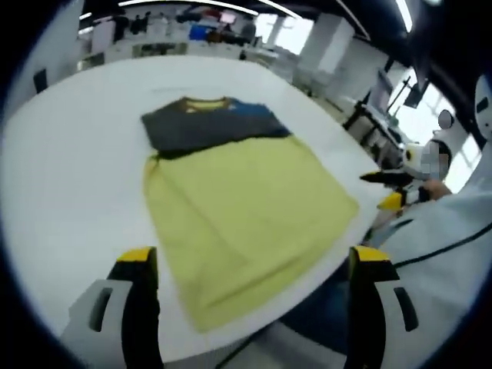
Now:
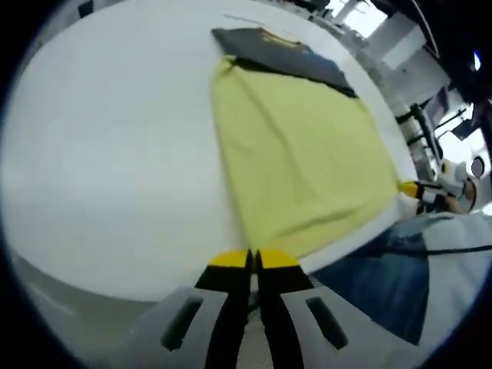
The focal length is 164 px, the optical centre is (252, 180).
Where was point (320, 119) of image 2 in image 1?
[250, 184]
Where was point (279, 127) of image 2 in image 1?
[208, 215]
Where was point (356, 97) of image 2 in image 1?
[290, 134]
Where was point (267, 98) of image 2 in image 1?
[192, 187]
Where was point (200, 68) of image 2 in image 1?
[132, 173]
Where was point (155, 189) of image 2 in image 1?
hidden
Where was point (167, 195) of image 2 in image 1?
hidden
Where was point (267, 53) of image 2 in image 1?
[190, 129]
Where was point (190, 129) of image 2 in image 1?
[137, 240]
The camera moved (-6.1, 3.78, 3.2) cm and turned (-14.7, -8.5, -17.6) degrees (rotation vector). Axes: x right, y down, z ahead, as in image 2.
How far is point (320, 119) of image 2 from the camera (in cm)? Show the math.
Match in image 1: (250, 184)
Lens distortion: too large to triangulate
Depth by eye ≈ 21.9 cm
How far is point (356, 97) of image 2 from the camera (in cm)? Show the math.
Match in image 1: (290, 134)
Lens distortion: too large to triangulate
Depth by eye ≈ 30.4 cm
